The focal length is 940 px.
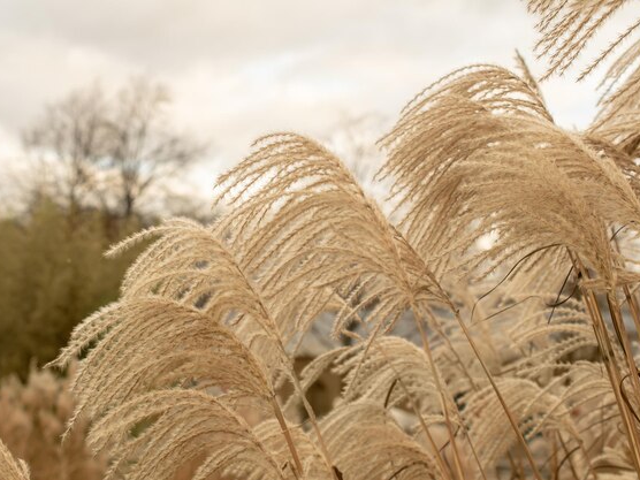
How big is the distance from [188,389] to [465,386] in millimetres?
2137

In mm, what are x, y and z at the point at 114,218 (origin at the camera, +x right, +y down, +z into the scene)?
(-7897, -841, 35974)

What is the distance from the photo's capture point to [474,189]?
2.35 m

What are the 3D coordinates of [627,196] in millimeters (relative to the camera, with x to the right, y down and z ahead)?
(699, -99, 2132)

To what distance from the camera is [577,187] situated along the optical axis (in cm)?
221

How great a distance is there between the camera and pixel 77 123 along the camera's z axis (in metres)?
37.2

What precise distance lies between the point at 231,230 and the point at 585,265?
1.02 metres

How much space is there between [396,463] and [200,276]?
112 cm

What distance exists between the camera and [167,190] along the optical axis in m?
36.2

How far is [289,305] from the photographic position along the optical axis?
2572 millimetres

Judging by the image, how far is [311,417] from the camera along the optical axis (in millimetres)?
2422

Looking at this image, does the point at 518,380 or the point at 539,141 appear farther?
the point at 518,380

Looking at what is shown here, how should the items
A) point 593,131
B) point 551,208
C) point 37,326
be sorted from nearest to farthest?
point 551,208
point 593,131
point 37,326

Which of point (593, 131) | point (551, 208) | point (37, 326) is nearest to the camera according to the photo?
point (551, 208)

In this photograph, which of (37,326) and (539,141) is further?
(37,326)

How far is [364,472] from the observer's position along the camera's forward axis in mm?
3103

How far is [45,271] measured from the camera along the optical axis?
13674 mm

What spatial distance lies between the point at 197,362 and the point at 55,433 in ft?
13.8

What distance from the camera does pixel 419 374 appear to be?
3.66m

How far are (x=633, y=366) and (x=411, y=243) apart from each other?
0.66m

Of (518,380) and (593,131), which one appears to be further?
(518,380)

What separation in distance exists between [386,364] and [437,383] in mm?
1126

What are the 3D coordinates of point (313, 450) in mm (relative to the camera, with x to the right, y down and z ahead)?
(-20, 658, 2930)
